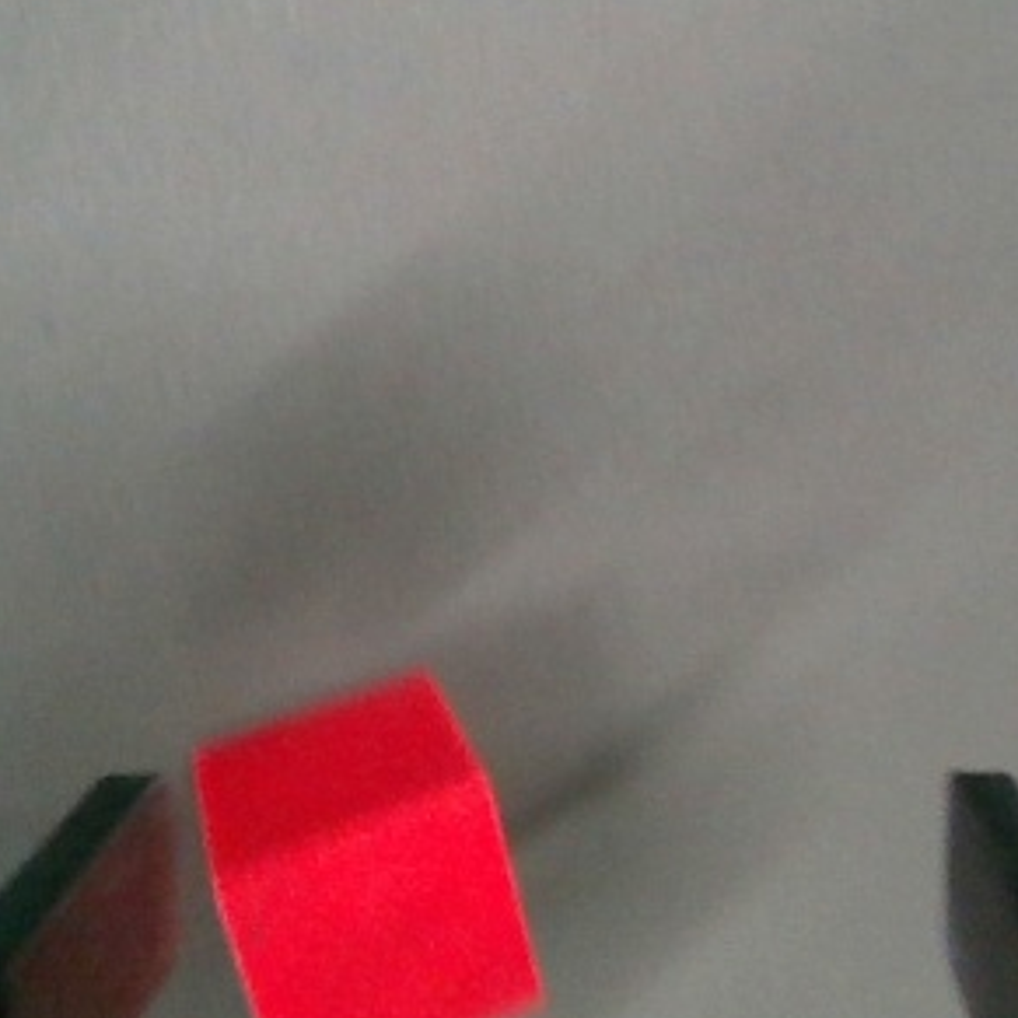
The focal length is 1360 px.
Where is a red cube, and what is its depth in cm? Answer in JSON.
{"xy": [358, 865], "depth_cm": 15.6}
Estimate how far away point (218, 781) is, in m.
0.171
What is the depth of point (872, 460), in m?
0.220
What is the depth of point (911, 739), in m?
0.232
